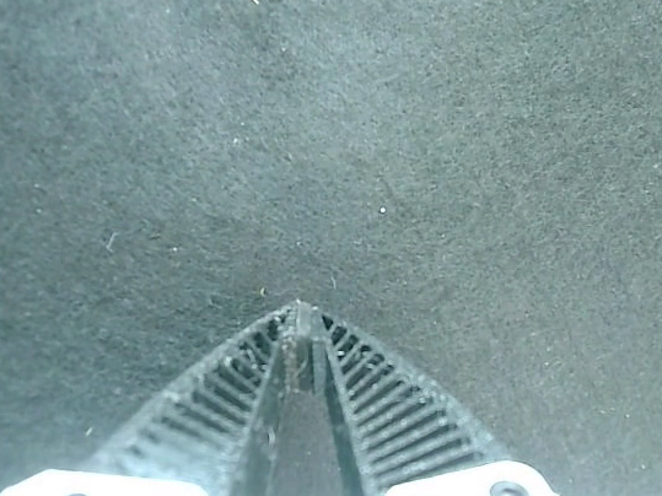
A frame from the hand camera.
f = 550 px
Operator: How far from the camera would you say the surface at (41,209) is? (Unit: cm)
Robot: About 13.3 cm.
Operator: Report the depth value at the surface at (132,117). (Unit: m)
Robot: Around 0.137 m.
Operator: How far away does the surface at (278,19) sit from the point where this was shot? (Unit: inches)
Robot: 5.6 in, roughly.
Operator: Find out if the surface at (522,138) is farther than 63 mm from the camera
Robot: yep
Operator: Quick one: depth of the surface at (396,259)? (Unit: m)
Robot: 0.143 m from the camera.
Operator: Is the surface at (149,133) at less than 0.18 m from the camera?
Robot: yep
